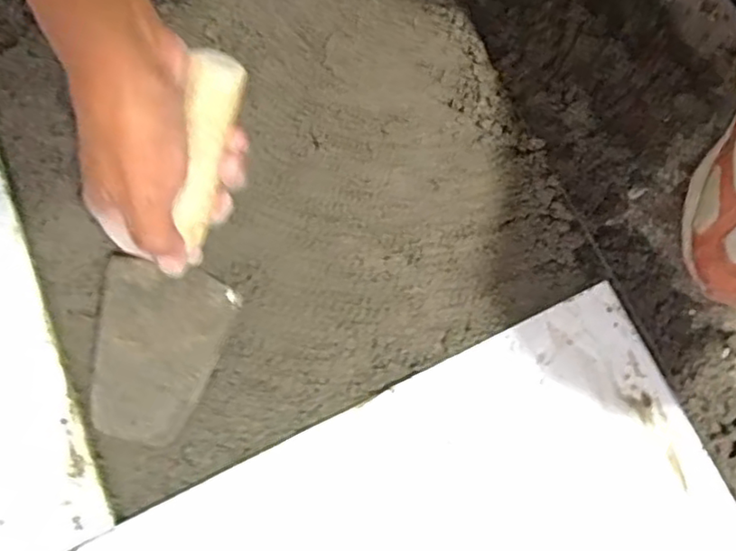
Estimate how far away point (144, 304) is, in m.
0.400
